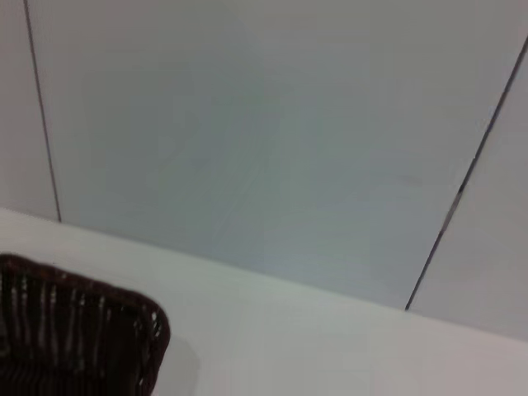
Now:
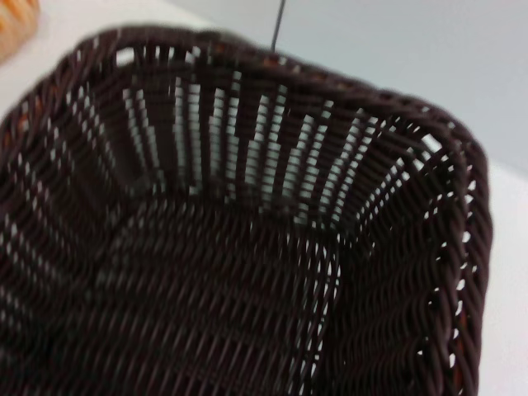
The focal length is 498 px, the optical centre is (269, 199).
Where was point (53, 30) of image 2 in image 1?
out of view
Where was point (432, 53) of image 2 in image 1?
[160, 195]
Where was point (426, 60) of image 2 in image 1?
[159, 200]
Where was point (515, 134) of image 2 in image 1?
[234, 237]
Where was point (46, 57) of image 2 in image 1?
out of view
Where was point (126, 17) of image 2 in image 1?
out of view
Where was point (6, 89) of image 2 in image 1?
out of view
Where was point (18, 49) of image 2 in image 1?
out of view
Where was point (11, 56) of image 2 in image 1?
out of view
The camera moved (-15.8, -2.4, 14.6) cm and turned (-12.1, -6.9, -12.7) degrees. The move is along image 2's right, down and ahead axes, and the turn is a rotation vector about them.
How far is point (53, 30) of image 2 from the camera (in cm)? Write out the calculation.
Match in image 1: out of view, so can't triangulate
Depth ~ 41.1 cm
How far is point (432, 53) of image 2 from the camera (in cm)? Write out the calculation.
Match in image 1: (160, 195)
Lens distortion: small
With the camera's turn undone = (160, 195) rotated by (12.1, 6.9, 12.7) degrees = (234, 72)
Disparity in x = 234 - 432 = -198 px
Pixels from centre = 234 - 269 = -35 px
Depth = (focal length * move right - pixels from centre * move ahead) / disparity = (498 * (-15.8) - (-35) * 14.6) / (-198) = (-7868.4 - (-511)) / (-198) = -7357.4 / (-198) = 37.2 cm
